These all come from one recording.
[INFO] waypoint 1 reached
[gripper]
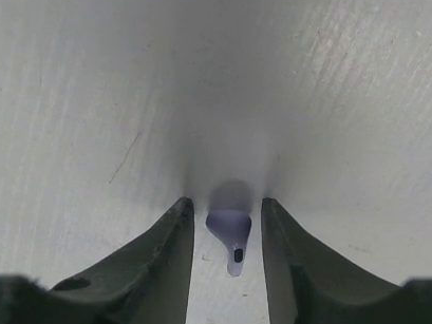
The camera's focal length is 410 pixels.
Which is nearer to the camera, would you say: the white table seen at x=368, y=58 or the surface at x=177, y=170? That would be the white table seen at x=368, y=58.
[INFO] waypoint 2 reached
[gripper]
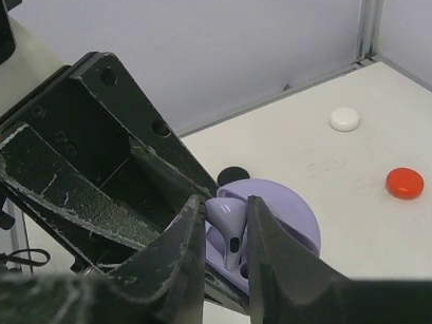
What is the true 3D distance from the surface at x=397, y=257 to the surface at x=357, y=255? Close to 48 mm.
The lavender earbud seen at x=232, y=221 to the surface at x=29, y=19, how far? Approximately 543 mm.
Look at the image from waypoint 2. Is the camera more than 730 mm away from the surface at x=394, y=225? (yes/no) No
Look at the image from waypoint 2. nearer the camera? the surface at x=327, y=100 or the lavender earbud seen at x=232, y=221 The lavender earbud seen at x=232, y=221, I think.
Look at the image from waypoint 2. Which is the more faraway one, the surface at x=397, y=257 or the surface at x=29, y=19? The surface at x=29, y=19, it's more distant.
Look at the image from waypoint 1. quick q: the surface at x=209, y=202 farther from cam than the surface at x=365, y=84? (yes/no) Yes
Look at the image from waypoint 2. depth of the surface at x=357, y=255 Roughly 499 mm.
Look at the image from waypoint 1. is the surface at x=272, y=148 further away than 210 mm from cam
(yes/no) No
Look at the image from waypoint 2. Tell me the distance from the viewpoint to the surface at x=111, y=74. Roughly 186 mm.
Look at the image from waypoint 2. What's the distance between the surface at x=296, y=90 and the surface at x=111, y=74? roughly 657 mm
